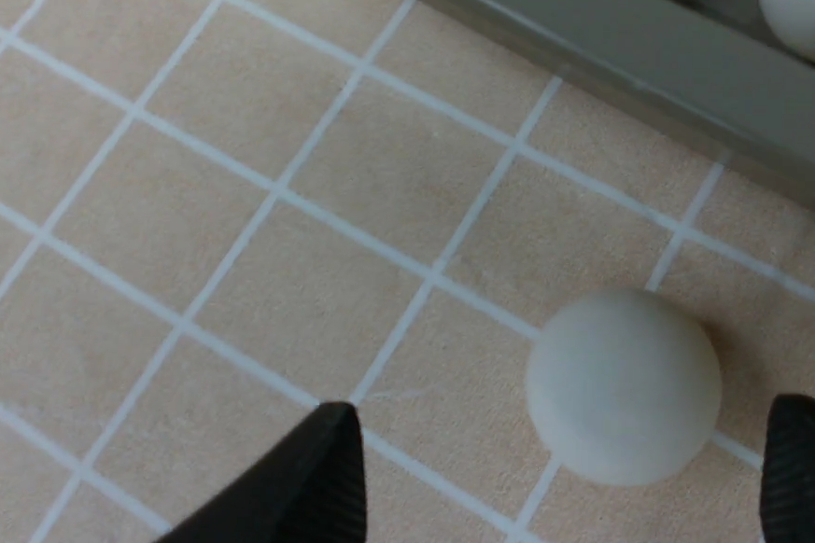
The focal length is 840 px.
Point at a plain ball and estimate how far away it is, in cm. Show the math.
Location: (623, 373)
Edges: (623, 289), (623, 485)
Size in the image = 485 − 289 = 196 px
Physical size ≈ 3.8 cm
Depth = focal length × physical size ÷ size in the image = 840 × 3.8 ÷ 196 = 16.3 cm
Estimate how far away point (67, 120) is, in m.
0.229
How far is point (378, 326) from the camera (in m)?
0.204
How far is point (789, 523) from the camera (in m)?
0.106
